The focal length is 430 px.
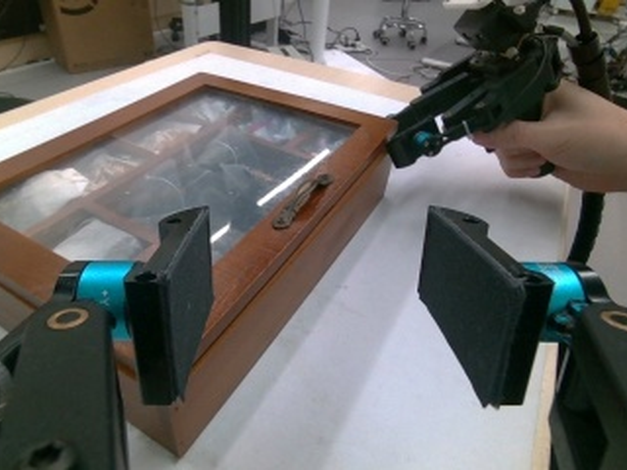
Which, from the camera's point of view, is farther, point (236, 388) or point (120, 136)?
point (120, 136)

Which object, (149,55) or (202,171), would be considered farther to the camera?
(149,55)

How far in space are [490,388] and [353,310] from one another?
186 millimetres

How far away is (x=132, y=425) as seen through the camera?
19.6 cm

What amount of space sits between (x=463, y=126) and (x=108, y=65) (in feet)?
8.686

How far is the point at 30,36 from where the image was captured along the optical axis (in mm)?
2218

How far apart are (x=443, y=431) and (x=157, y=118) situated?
11.56 inches

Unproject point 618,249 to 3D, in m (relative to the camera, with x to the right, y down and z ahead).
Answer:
(1.052, 0.051, 1.552)

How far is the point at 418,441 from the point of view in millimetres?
208

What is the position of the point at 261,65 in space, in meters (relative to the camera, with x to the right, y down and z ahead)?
(-0.077, -0.247, 0.615)

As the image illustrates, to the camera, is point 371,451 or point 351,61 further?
point 351,61

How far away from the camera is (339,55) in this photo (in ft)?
8.782

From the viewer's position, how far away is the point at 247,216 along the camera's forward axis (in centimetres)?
24.8

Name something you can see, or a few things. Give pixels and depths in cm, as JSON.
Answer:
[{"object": "brass handle", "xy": [302, 200], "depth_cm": 24.6}]

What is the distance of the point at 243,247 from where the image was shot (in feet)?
0.699

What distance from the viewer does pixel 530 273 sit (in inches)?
3.10

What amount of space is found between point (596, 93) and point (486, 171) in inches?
4.23

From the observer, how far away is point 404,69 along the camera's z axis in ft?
9.169
